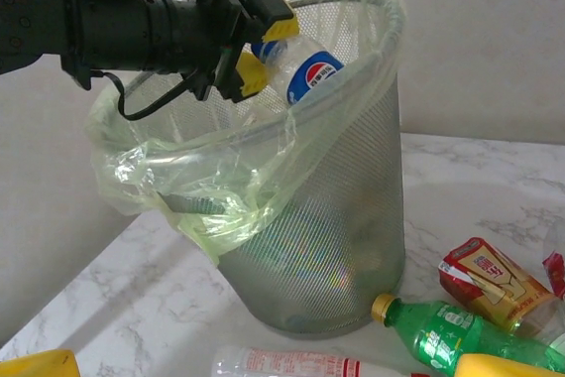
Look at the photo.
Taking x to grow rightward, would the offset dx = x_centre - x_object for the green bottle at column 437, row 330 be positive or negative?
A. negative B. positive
A
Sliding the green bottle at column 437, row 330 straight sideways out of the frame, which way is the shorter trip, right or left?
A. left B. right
B
